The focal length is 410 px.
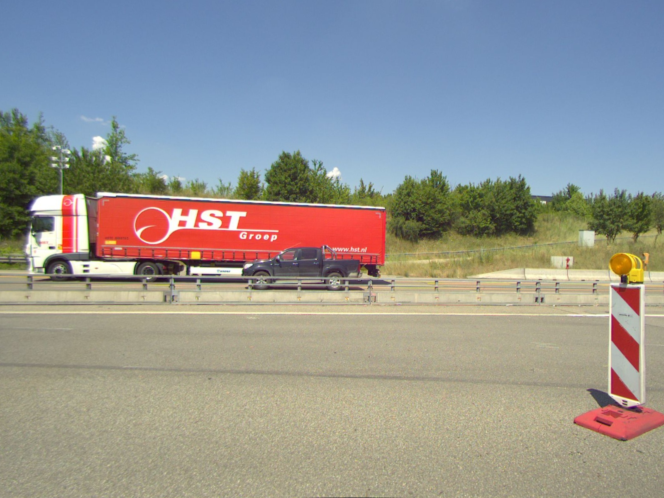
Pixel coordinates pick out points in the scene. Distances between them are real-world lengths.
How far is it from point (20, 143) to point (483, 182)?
49075 millimetres

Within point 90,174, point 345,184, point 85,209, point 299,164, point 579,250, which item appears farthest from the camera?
point 345,184

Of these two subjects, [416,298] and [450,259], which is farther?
[450,259]

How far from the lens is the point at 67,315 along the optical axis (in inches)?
343

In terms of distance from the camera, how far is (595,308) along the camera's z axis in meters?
11.6

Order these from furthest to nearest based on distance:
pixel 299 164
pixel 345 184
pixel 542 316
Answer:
1. pixel 345 184
2. pixel 299 164
3. pixel 542 316

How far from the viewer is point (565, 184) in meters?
68.1

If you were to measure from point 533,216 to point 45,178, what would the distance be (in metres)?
55.1

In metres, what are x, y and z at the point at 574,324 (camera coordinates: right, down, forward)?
(5.40, 1.62, 8.74)

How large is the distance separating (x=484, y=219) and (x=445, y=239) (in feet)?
23.6

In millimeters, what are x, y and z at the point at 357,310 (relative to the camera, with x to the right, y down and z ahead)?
(645, 1482, 10226)

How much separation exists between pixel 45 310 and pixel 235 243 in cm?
1091

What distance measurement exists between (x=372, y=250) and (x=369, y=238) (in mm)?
605

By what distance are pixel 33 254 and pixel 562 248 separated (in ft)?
132

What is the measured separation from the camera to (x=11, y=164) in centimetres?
3266

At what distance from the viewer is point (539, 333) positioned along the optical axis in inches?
298

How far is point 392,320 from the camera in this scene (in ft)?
29.0

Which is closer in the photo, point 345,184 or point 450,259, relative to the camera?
point 450,259

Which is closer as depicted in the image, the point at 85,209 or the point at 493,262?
the point at 85,209

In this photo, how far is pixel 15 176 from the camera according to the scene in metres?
32.5

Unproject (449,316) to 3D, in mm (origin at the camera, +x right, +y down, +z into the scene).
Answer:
(2792, 1547, 9535)

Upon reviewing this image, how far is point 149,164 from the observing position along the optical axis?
43.1 m

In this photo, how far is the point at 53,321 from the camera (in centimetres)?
800
